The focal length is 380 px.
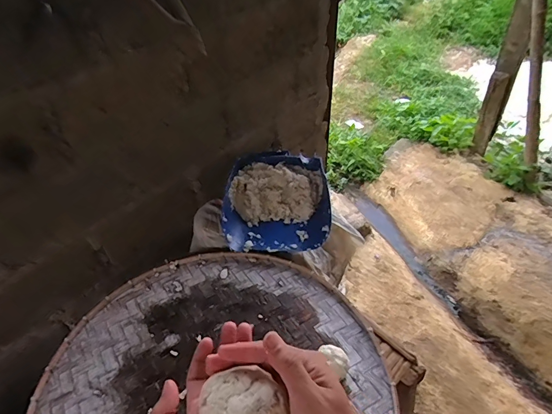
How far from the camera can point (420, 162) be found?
7.031 ft

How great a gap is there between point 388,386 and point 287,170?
2.010 feet

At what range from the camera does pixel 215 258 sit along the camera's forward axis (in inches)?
40.36

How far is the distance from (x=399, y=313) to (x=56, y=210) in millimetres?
1292

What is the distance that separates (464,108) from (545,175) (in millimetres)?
694

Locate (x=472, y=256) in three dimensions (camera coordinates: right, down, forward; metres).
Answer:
(0.895, 0.223, 1.726)

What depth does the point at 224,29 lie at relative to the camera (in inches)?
36.34

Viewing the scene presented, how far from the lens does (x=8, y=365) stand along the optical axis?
3.056 feet

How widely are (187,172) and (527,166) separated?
1742 millimetres

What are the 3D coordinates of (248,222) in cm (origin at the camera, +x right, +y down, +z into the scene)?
(-8.0, 4.4, 111.0)

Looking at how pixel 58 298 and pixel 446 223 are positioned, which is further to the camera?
pixel 446 223

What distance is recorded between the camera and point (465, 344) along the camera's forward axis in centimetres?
149.3

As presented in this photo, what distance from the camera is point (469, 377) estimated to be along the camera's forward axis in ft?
4.502

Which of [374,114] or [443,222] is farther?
[374,114]

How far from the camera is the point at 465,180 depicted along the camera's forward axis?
2009mm

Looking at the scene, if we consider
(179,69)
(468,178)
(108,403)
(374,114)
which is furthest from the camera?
(374,114)

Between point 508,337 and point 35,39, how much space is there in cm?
177.2

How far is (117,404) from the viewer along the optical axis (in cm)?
76.2

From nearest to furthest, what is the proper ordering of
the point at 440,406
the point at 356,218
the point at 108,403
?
the point at 108,403
the point at 440,406
the point at 356,218

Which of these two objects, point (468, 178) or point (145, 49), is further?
point (468, 178)

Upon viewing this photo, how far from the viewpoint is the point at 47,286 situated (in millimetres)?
921

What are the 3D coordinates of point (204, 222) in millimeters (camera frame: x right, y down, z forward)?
(-206, 43, 1097)

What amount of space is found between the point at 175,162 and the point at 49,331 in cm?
54.3
